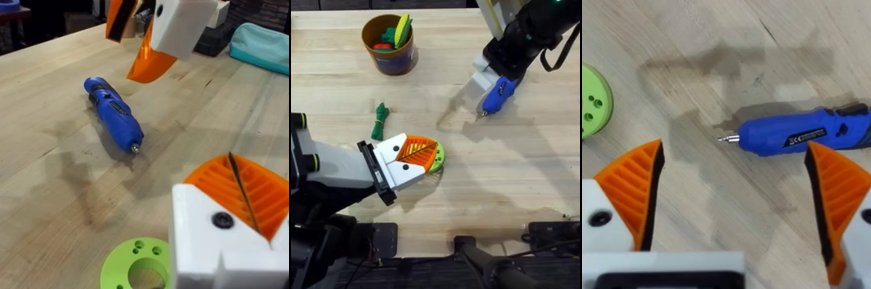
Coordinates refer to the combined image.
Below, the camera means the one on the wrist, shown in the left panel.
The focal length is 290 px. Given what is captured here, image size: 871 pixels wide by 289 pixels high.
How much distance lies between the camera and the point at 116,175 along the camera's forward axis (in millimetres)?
411

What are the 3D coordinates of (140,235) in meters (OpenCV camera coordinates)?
(-0.004, 0.105, 0.338)

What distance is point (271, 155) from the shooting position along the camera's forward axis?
0.483m

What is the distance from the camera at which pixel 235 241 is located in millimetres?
102

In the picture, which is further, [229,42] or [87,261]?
[229,42]

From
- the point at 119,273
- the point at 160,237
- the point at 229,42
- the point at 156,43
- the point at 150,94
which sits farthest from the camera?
the point at 229,42

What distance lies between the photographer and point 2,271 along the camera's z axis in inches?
11.52

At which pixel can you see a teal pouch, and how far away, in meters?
(274, 48), 0.765 meters

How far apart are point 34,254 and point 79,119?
0.835ft

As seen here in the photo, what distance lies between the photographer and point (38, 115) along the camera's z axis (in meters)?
0.509

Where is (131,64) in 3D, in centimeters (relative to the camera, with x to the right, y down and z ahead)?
(-3.2, -19.4, 71.6)

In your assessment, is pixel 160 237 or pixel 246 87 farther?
pixel 246 87

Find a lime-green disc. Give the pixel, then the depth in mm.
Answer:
(133,265), 292 mm

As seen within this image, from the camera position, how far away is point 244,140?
50.9cm

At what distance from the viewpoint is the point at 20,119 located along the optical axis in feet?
1.620

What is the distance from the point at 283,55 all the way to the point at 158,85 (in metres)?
0.368

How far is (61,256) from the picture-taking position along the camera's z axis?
0.310 meters

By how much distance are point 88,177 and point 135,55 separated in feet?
1.498

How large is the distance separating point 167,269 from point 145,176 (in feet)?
0.493
